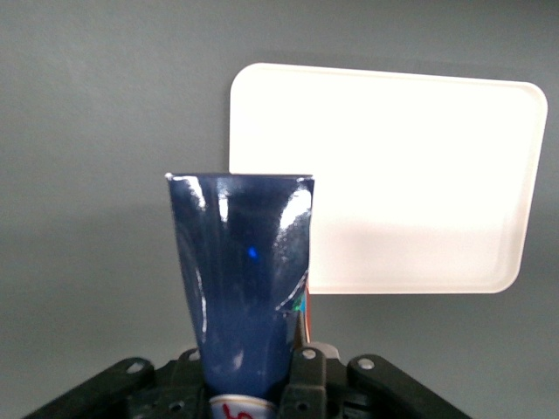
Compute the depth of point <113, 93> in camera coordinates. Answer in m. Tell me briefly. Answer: 0.292 m or so.
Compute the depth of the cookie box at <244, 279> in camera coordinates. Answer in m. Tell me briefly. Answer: 0.093 m or so.
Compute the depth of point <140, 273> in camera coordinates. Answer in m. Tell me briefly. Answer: 0.316 m or so.
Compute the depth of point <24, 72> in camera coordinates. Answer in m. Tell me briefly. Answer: 0.287 m or so.
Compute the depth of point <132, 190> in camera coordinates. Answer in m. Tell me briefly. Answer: 0.304 m or so.
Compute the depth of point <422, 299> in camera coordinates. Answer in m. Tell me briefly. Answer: 0.358 m or so.
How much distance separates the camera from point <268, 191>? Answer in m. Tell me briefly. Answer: Roughly 0.091 m.
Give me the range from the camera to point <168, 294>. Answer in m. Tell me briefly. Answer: Depth: 0.319 m.
